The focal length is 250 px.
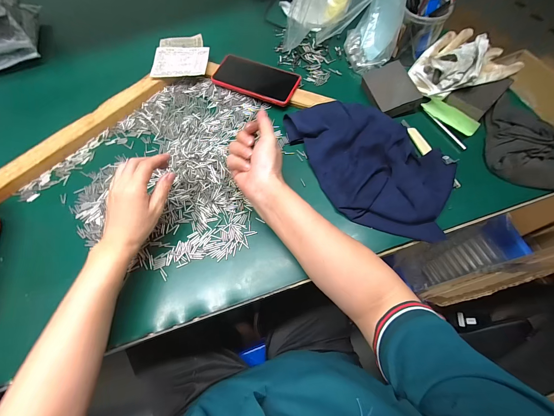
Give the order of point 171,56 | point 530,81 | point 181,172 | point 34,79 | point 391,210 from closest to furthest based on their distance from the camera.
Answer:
point 391,210, point 181,172, point 171,56, point 34,79, point 530,81

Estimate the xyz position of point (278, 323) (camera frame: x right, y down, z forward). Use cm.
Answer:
(0.5, 31.9, 70.2)

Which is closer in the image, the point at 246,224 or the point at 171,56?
the point at 246,224

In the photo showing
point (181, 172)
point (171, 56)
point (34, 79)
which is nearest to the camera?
point (181, 172)

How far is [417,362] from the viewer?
0.730 ft

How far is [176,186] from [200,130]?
12.0cm

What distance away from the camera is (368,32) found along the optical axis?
0.495m

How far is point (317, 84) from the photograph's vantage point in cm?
50.7

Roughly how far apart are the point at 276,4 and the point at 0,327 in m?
0.778

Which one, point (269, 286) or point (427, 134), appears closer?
point (269, 286)

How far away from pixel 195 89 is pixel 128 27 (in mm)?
692

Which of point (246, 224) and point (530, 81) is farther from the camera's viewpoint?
point (530, 81)

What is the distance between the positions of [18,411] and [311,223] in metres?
0.338

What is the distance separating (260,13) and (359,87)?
357mm

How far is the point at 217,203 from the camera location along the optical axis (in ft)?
1.344

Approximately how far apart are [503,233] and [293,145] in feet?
1.773

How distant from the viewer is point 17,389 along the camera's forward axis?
0.795 feet

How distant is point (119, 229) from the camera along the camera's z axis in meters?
0.313

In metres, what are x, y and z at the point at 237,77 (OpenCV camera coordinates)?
(-0.091, -0.298, 0.580)

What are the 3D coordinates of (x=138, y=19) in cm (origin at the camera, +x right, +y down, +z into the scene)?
(-50.3, -68.1, 92.2)

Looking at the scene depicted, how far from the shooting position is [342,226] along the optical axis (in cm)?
38.9

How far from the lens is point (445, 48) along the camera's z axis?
48.2 cm

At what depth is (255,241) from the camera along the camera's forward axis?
1.259 ft
